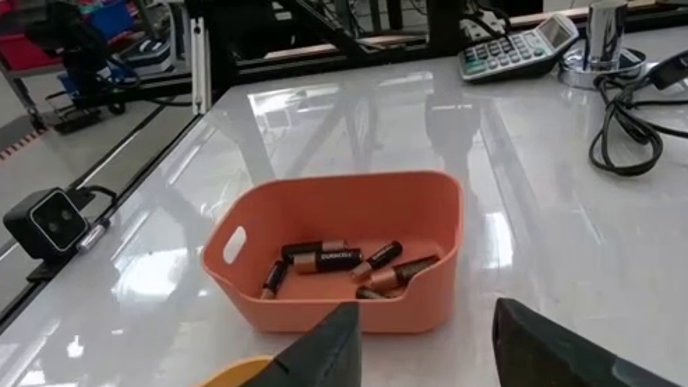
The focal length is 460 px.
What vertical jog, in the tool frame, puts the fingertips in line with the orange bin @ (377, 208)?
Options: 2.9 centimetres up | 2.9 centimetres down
2.9 centimetres down

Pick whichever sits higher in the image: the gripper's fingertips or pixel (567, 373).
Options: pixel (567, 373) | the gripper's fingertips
the gripper's fingertips

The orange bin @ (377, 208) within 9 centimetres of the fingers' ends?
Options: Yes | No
No

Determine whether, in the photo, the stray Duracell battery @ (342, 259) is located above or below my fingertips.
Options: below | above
above

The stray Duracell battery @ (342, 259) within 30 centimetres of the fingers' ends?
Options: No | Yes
Yes

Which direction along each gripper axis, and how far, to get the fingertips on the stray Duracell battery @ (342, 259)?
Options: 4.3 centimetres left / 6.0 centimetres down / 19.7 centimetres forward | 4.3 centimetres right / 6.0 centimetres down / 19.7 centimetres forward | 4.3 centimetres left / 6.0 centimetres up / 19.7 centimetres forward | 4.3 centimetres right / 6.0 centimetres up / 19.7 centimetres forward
4.3 centimetres left / 6.0 centimetres down / 19.7 centimetres forward

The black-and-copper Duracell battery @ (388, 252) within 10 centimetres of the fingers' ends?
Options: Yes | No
No

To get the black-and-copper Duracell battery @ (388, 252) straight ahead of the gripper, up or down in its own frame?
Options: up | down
down

